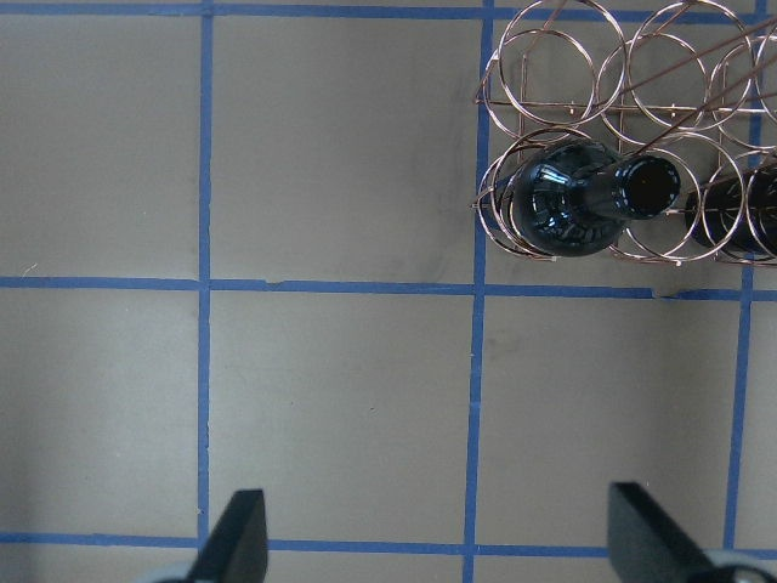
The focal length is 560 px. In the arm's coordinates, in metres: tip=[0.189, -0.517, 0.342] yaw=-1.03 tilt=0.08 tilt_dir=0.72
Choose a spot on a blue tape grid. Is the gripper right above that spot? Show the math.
Blue tape grid: pixel (732, 296)
Going straight down, the gripper lands at: (412, 352)
Error right in the image ≈ 0.286 m
Error up in the image ≈ 0.045 m
Image right, in the arm's axes = (cos(yaw), sin(yaw)) = (cos(-1.03), sin(-1.03)) = (0.515, -0.857)
Image up, in the arm's axes = (-sin(yaw), cos(yaw)) = (0.857, 0.515)
Move = error right * image right + error up * image up = 0.286 * (0.515, -0.857) + 0.045 * (0.857, 0.515) = (0.186, -0.222) m
New position = tip + move = (0.189, -0.517) + (0.186, -0.222) = (0.375, -0.739) m
Distance to move = sqrt(0.186^2 + (-0.222)^2) = 0.290 m
Lined up (within 0.02 m)? 0.290 >= 0.02, so no
